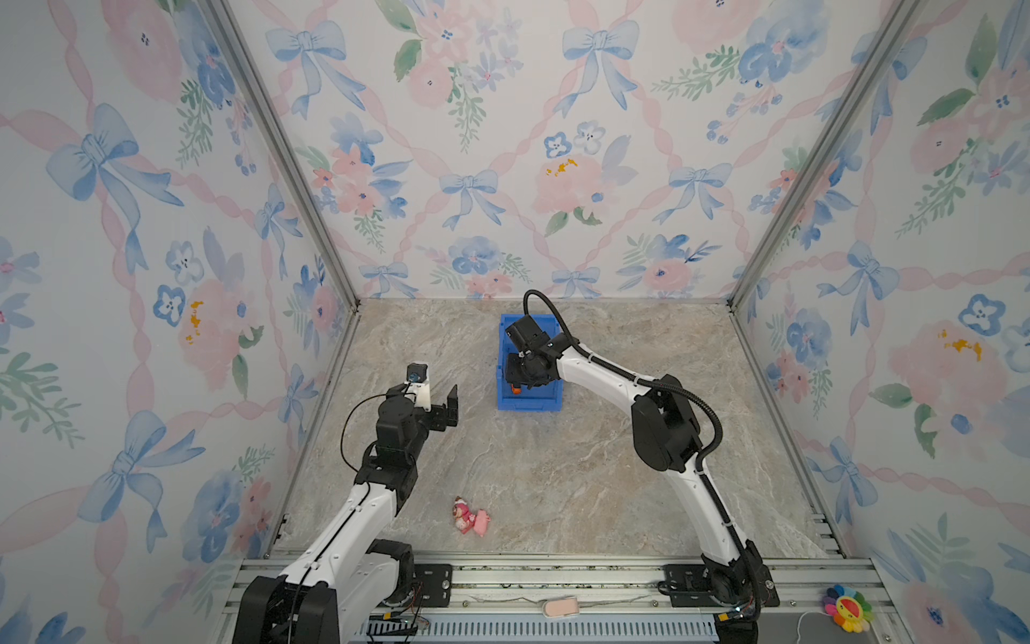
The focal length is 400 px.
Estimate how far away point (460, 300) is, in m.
1.23
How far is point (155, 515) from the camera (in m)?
0.58
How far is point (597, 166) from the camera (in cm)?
94.4
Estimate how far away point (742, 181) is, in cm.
95.7
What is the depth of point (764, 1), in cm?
71.0
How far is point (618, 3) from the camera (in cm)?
71.8
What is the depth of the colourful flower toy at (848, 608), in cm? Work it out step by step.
Physical size ~ 7.2 cm
Edge pixels: (835, 622), (861, 593)
Apparent size = sqrt((861 - 835)**2 + (622 - 593)**2) = 39 px
Depth = focal length * physical size / apparent size = 400 * 7.2 / 39 = 73.8 cm
